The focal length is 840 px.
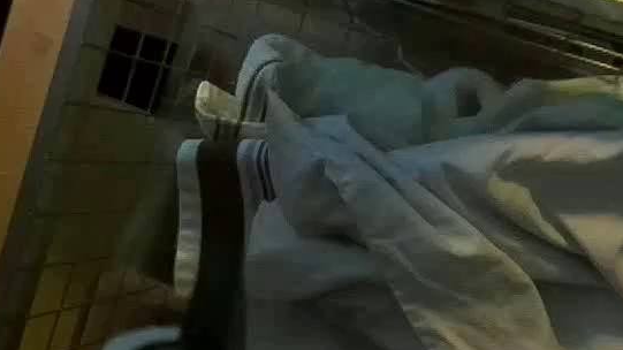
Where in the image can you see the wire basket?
[70,52]

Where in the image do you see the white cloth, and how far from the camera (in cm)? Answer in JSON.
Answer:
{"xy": [475, 235], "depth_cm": 45.3}

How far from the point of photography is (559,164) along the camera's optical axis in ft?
1.42

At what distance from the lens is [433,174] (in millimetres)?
450

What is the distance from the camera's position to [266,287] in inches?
20.64

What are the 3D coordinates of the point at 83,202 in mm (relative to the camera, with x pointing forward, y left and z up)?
(506, 137, -16)

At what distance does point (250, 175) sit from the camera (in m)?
0.56

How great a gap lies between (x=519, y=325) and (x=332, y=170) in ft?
0.45

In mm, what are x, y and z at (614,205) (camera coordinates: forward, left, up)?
(445, -159, -16)

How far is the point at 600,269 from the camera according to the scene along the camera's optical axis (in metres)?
0.45

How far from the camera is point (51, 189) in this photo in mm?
469

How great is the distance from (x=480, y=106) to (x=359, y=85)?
8.5cm

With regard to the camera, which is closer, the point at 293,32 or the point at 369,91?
the point at 369,91

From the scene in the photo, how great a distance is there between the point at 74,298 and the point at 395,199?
225 mm

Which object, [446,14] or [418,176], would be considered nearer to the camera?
[418,176]

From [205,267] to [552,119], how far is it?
0.881 ft

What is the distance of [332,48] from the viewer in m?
0.60

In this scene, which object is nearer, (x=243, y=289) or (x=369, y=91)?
(x=369, y=91)

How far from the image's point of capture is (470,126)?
49.1 cm
